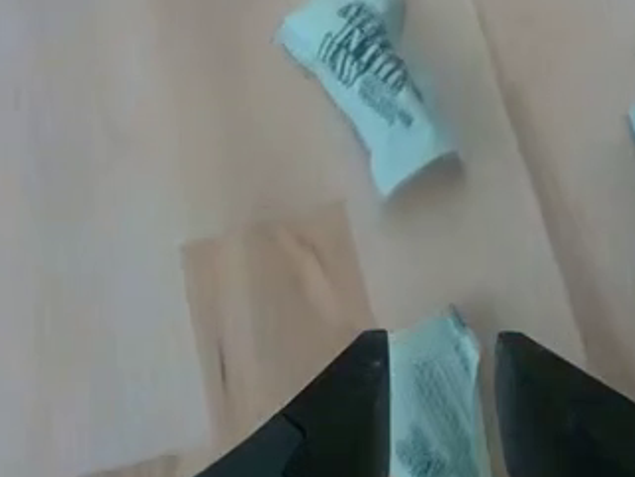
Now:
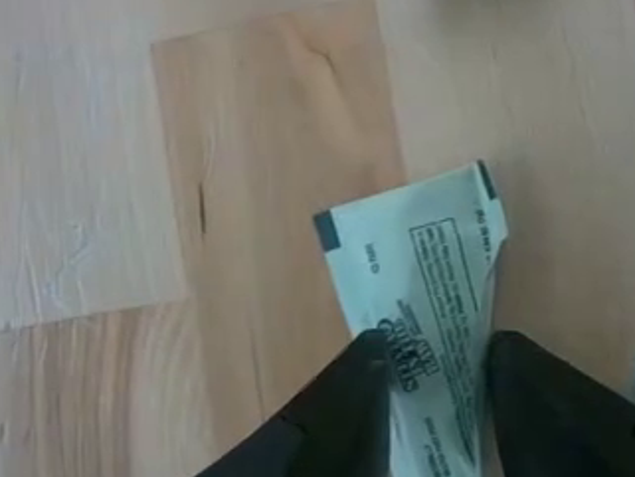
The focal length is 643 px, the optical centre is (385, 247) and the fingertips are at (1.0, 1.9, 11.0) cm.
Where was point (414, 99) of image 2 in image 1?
[380, 277]
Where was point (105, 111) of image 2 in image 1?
[146, 297]
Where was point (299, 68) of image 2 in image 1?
[292, 256]
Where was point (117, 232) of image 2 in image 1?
[158, 389]
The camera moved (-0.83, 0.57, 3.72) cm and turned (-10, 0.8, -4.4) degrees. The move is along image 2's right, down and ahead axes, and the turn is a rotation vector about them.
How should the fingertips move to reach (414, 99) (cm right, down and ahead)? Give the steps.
In image 1: (380, 277)
Lens distortion: small
With the camera's turn undone = (380, 277) rotated by (10, -0.8, 4.4) degrees = (373, 164)
Shift in y = 164 - 99 = 65 px
Pixels from centre = 164 - 247 = -83 px
Depth = (focal length · move down - pixels from centre · move ahead) / shift = (643 · 0.57 - (-83) · 3.72) / 65 = (366.51 - (-308.76)) / 65 = 675.27 / 65 = 10.4 cm
Right of the camera = (x - centre x) · depth / focal length = (414 - 385) · 10.4 / 643 = 0.5 cm
Down from the camera = (y - centre y) · depth / focal length = (99 - 247) · 10.4 / 643 = -2.4 cm
Offset = (right, down, depth) - fingertips = (0.5, -2.4, 10.4) - (1.0, 1.9, 11.0) = (-0.5, -4.3, -0.6) cm
Between the fingers? no
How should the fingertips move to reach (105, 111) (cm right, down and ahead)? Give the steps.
In image 1: (146, 297)
Lens distortion: small
With the camera's turn undone = (146, 297) rotated by (10, -0.8, 4.4) degrees = (136, 165)
Shift in y = 165 - 111 = 54 px
Pixels from centre = 165 - 247 = -82 px
Depth = (focal length · move down - pixels from centre · move ahead) / shift = (643 · 0.57 - (-82) · 3.72) / 54 = (366.51 - (-305.04)) / 54 = 671.55 / 54 = 12.4 cm
Right of the camera = (x - centre x) · depth / focal length = (105 - 385) · 12.4 / 643 = -5.4 cm
Down from the camera = (y - centre y) · depth / focal length = (111 - 247) · 12.4 / 643 = -2.6 cm
Offset = (right, down, depth) - fingertips = (-5.4, -2.6, 12.4) - (1.0, 1.9, 11.0) = (-6.4, -4.5, 1.4) cm
Between the fingers? no
